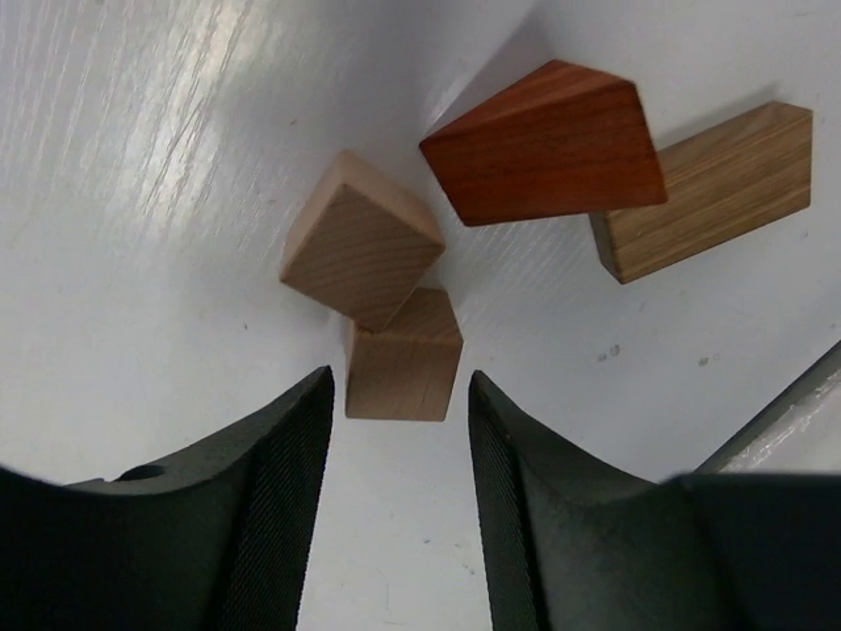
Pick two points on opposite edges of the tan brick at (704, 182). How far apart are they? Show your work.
Real span ≈ 3.2 cm
Opposite edges: (686, 140), (728, 239)
Apparent span = √((728 − 686)² + (239 − 140)²) = 108 px
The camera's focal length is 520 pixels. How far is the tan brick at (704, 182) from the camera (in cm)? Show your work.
Distance from the camera = focal length × real span / apparent span = 520 × 3.2 / 108 = 15.4 cm
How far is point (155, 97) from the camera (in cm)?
12.6
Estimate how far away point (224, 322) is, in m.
0.161
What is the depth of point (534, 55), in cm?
13.1
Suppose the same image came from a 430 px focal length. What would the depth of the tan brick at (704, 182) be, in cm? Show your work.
Distance from the camera = focal length × real span / apparent span = 430 × 3.2 / 108 = 12.7 cm
